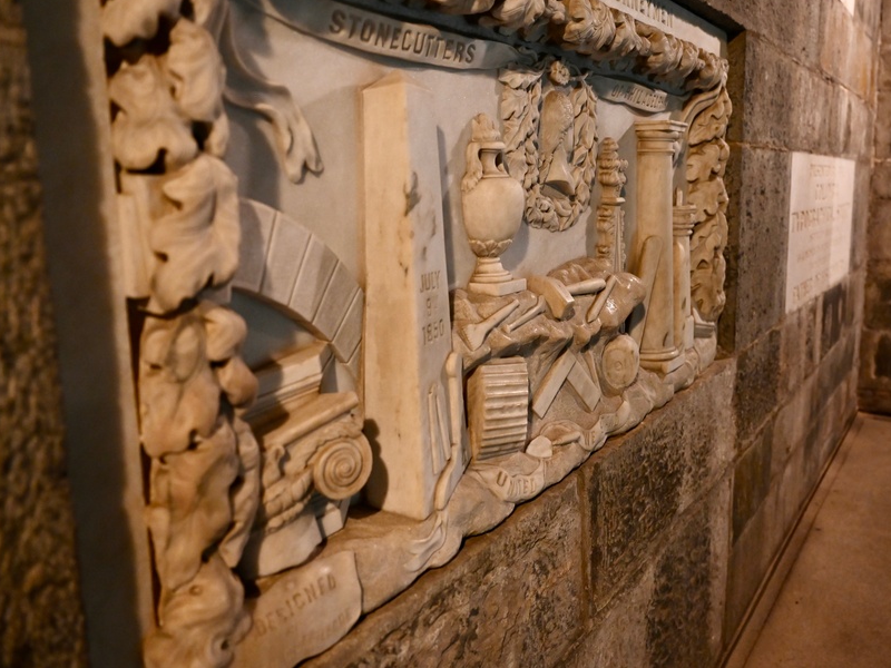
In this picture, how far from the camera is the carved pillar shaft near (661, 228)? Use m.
Roughly 2.24 m
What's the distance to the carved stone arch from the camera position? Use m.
Roughly 1.27 m
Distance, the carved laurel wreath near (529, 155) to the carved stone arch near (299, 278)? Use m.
Roughly 0.66 m
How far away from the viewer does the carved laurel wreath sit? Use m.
Roughly 1.78 m
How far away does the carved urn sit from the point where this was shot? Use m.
Roughly 1.58 m
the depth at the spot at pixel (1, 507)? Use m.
Roughly 0.94 m
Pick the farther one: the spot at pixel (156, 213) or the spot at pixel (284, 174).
The spot at pixel (284, 174)
